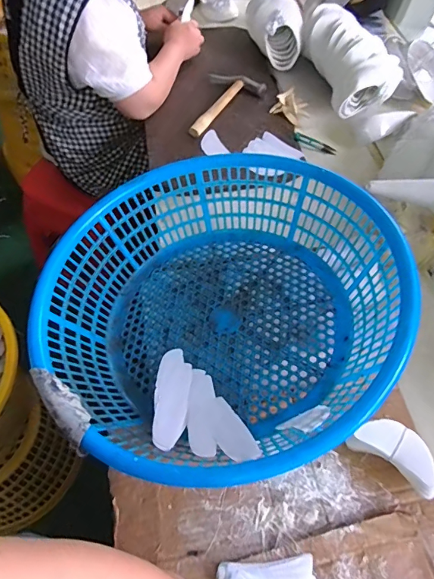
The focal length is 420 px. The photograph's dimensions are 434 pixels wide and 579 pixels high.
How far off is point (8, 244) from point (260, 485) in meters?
1.455

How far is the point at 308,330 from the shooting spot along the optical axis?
25.83 inches

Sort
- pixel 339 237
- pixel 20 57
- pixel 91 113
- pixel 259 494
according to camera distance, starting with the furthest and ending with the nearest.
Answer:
pixel 91 113
pixel 20 57
pixel 339 237
pixel 259 494

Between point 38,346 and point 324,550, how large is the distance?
44.6 cm

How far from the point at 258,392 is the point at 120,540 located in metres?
0.262

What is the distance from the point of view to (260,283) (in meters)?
0.718

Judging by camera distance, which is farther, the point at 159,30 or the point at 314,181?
the point at 159,30

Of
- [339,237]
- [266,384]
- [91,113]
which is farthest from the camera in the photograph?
[91,113]

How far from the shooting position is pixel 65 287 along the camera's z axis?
0.651m

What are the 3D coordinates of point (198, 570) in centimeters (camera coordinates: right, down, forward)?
(-2.3, 34.2, 50.8)

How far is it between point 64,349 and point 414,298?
47.5 centimetres

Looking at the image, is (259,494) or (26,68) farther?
(26,68)

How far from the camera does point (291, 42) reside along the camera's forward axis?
105.7cm

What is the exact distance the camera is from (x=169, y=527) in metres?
0.534

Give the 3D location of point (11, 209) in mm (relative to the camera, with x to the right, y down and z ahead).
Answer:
(-832, -324, 1693)

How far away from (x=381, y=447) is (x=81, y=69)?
858mm

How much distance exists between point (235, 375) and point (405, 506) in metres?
0.283

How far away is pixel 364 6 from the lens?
1245 millimetres

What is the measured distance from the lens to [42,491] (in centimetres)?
113.8

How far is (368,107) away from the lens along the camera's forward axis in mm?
979

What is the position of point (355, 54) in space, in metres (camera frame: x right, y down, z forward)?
(0.310, -0.526, 0.937)

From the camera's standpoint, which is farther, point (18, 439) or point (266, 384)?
point (18, 439)

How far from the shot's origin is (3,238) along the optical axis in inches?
64.91
